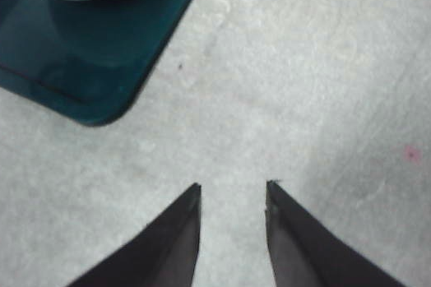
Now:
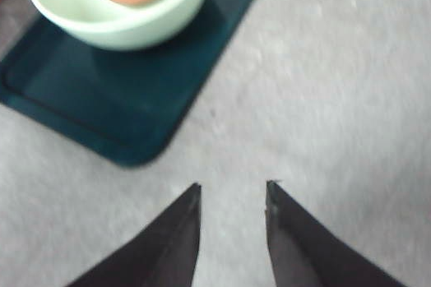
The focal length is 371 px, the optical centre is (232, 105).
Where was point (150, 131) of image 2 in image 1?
[115, 86]
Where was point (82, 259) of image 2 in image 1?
[48, 219]
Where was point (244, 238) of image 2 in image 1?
[216, 189]
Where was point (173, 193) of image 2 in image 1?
[142, 148]
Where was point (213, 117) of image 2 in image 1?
[180, 70]
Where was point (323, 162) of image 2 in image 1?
[295, 110]
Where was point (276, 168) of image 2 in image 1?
[248, 119]
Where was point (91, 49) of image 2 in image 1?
[48, 4]
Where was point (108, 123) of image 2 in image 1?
[70, 80]
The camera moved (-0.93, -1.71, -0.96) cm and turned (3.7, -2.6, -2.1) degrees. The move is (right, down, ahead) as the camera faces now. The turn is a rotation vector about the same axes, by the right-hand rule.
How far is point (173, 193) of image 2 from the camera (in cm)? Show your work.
Match in image 1: (142, 148)
Lens distortion: small
Without the rotation = (142, 148) rotated by (-3.7, 2.6, 2.1) degrees = (157, 169)
Shift in y = 169 - 193 = -24 px
Pixels from centre = 169 - 105 = 64 px
Depth = (focal length · move down - pixels from centre · move ahead) / shift = (371 · (-1.71) - 64 · (-0.96)) / (-24) = (-634.41 - (-61.44)) / (-24) = -572.97 / (-24) = 23.9 cm
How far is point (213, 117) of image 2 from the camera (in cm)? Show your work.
Match in image 1: (180, 70)
Lens distortion: small
Without the rotation = (180, 70) rotated by (-3.7, 2.6, 2.1) degrees = (198, 93)
Shift in y = 93 - 117 = -24 px
Pixels from centre = 93 - 105 = -12 px
Depth = (focal length · move down - pixels from centre · move ahead) / shift = (371 · (-1.71) - (-12) · (-0.96)) / (-24) = (-634.41 - 11.52) / (-24) = -645.93 / (-24) = 26.9 cm
